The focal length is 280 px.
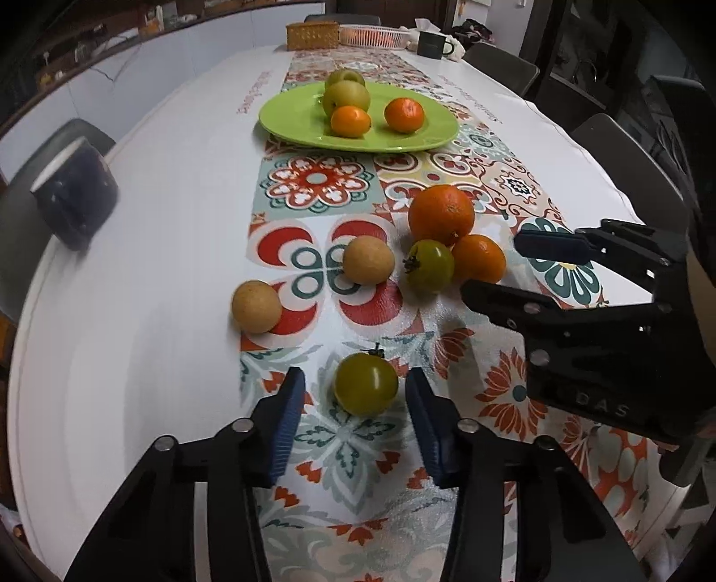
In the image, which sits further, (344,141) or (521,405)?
(344,141)

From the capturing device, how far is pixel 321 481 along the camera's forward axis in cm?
10.7

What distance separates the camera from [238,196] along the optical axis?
191 millimetres

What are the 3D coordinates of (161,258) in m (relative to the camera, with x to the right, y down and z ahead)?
(-0.138, -0.032, 0.160)

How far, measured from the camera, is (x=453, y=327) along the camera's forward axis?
0.483 feet

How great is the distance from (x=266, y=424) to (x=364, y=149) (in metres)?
0.201

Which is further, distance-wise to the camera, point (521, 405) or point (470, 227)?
point (470, 227)

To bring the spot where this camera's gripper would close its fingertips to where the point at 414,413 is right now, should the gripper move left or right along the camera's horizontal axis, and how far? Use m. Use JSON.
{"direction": "right", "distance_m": 0.024}

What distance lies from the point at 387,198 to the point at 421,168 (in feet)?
0.195

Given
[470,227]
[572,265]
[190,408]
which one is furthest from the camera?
[572,265]

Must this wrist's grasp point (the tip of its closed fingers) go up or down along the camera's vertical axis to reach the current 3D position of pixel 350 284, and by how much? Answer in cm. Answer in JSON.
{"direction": "up", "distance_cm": 4.6}

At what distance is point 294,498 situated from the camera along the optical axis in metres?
0.102

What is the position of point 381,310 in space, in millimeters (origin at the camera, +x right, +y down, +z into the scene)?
(14, 3, 150)

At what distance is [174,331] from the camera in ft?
0.447

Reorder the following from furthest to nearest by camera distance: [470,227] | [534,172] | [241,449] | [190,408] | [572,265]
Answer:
[534,172] → [572,265] → [470,227] → [190,408] → [241,449]

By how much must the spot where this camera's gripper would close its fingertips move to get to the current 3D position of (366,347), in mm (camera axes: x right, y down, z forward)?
(6, -13, 9)

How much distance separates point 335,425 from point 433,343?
66 mm

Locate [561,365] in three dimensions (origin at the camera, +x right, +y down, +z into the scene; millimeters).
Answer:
(66, 20, 68)

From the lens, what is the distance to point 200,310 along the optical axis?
14.4cm

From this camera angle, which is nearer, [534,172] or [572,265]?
[572,265]

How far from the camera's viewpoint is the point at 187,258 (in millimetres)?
161

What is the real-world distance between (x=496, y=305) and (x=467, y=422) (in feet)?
0.194

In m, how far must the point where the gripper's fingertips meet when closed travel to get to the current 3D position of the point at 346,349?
0.015

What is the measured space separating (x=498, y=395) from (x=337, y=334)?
3.73 inches

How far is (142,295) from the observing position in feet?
0.477

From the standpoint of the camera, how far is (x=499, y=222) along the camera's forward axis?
0.634ft

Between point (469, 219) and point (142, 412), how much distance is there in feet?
0.721
